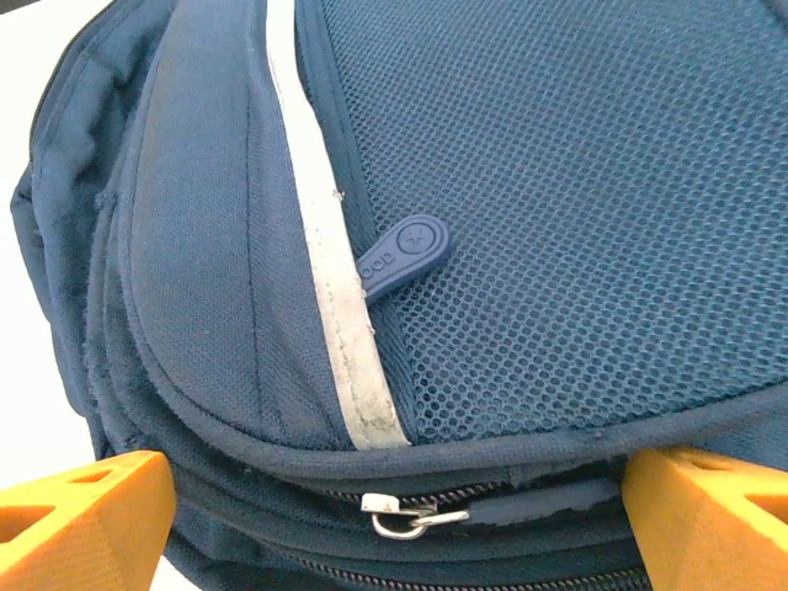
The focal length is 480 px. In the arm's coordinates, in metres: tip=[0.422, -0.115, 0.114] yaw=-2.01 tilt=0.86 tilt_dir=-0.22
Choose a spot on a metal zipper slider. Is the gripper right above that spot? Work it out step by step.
Metal zipper slider: at (399, 510)
Spot straight below the gripper: (393, 467)
Error right in the image ≈ 0.002 m
Error up in the image ≈ -0.008 m
Image right, in the arm's axes = (cos(yaw), sin(yaw)) = (cos(-2.01), sin(-2.01)) = (-0.425, -0.905)
Image up, in the arm's axes = (-sin(yaw), cos(yaw)) = (0.905, -0.425)
Move = error right × image right + error up × image up = 0.002 × (-0.425, -0.905) + (-0.008) × (0.905, -0.425) = (-0.008, 0.002) m
Target = tip + move = (0.422, -0.115) + (-0.008, 0.002) = (0.414, -0.113) m
Distance to move = √((-0.008)² + 0.002²) = 0.008 m
Lined up (within 0.02 m)? 0.008 < 0.02, so yes
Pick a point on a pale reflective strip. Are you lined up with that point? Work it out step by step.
Pale reflective strip: at (331, 272)
Spot straight below the gripper: (393, 467)
Error right in the image ≈ -0.010 m
Error up in the image ≈ 0.037 m
Image right, in the arm's axes = (cos(yaw), sin(yaw)) = (cos(-2.01), sin(-2.01)) = (-0.425, -0.905)
Image up, in the arm's axes = (-sin(yaw), cos(yaw)) = (0.905, -0.425)
Move = error right × image right + error up × image up = -0.010 × (-0.425, -0.905) + 0.037 × (0.905, -0.425) = (0.038, -0.007) m
Target = tip + move = (0.422, -0.115) + (0.038, -0.007) = (0.460, -0.122) m
Distance to move = √(0.038² + (-0.007)²) = 0.039 m
Lined up (within 0.02 m)? 0.039 ≥ 0.02, so no
